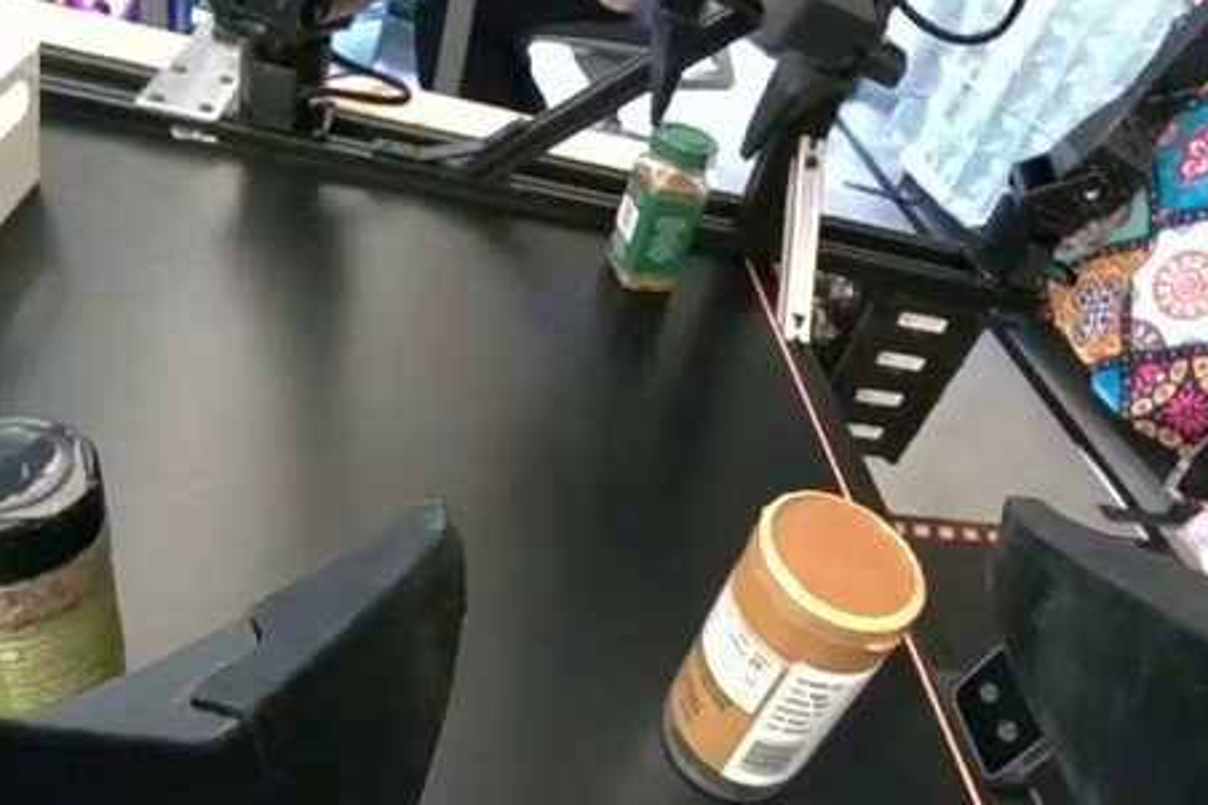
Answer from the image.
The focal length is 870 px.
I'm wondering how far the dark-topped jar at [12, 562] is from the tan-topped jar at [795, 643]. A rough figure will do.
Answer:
0.22m
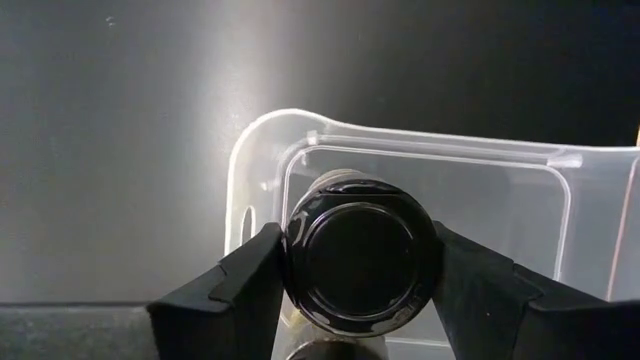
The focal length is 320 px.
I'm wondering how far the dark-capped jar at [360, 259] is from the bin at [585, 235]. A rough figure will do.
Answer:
0.19m
